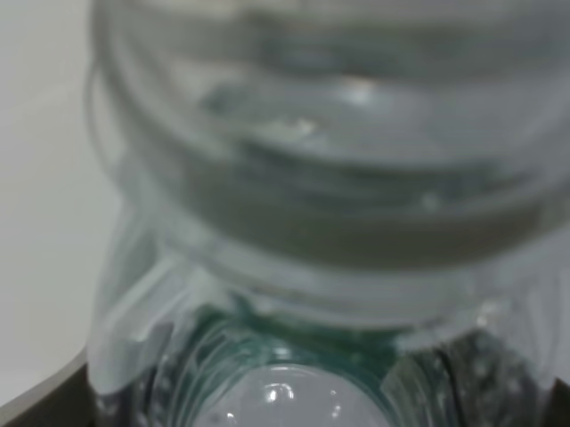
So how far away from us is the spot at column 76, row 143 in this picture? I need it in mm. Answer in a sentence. The spot at column 76, row 143 sits about 229 millimeters away.
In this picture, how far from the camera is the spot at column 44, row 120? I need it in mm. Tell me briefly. Looks like 204 millimeters.
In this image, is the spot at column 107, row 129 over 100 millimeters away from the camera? yes
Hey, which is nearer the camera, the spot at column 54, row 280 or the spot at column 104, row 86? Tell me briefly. the spot at column 104, row 86
